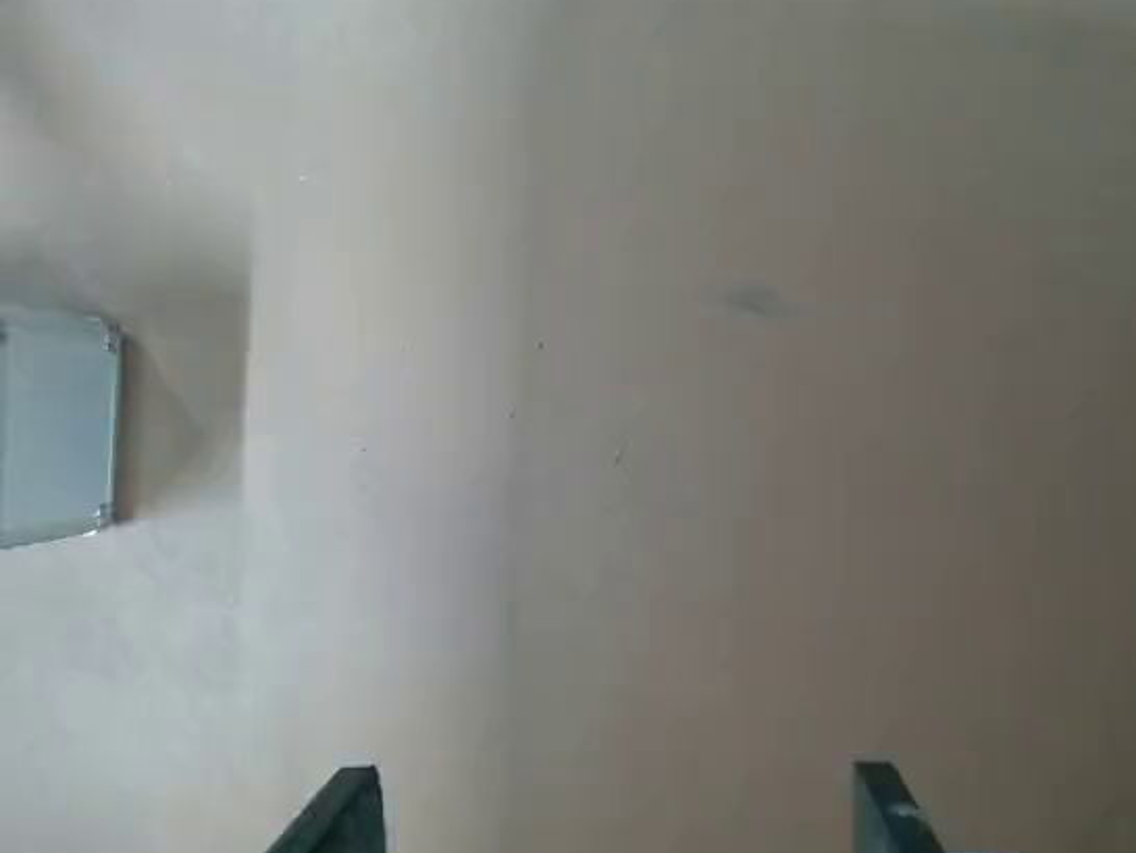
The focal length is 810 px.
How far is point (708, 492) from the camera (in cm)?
60.5
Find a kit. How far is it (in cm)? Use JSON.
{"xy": [53, 427], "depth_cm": 53.9}
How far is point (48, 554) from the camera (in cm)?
62.0
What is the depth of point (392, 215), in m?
0.591
